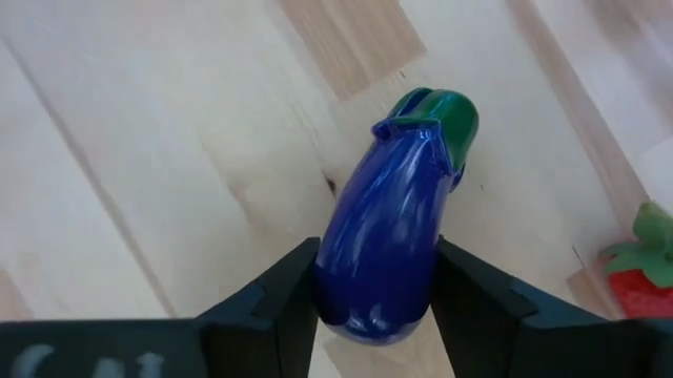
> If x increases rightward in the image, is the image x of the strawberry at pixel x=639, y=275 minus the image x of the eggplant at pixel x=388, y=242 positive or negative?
Positive
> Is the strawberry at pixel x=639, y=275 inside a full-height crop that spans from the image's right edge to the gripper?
Yes
